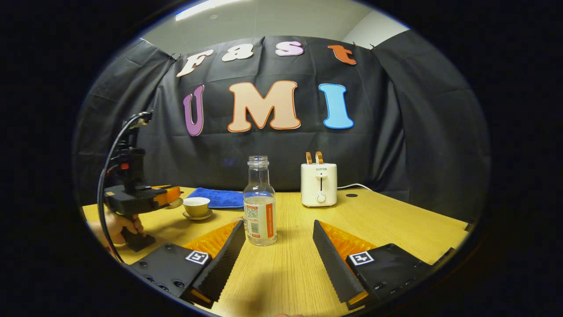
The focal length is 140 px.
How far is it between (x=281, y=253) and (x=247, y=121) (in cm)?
61.9

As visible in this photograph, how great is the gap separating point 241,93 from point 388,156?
84.7 cm

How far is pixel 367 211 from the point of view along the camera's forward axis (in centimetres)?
34.8

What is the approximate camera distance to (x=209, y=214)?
12.93 inches

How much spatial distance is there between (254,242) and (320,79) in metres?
0.818

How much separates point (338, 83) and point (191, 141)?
2.919ft

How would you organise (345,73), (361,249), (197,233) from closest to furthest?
(361,249) → (197,233) → (345,73)

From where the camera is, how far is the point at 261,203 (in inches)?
8.57

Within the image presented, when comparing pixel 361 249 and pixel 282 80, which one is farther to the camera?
pixel 282 80

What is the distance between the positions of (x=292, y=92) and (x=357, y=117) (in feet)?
1.175

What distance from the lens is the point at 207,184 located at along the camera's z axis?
0.705 metres

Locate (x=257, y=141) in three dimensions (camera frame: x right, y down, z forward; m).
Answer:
(-0.119, -0.107, 0.654)

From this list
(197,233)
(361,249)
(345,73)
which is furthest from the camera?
(345,73)

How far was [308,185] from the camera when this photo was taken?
44.6cm

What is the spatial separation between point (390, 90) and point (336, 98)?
401 mm

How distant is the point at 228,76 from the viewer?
0.637 m

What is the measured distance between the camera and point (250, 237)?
0.225 m

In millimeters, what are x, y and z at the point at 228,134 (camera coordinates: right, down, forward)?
(-269, -155, 659)

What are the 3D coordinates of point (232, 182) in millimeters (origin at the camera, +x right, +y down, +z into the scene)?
(-266, 120, 700)

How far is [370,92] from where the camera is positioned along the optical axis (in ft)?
1.924

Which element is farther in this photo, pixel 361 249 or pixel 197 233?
pixel 197 233

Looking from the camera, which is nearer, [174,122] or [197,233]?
[197,233]

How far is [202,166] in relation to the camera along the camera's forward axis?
687mm
